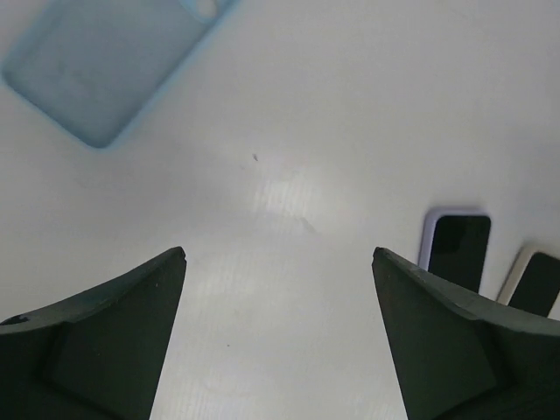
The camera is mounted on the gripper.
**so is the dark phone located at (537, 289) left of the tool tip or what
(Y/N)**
N

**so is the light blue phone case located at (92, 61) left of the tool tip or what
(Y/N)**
Y

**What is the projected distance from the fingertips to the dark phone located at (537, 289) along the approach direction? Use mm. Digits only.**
96

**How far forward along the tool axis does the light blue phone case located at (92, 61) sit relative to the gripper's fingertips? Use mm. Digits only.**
147

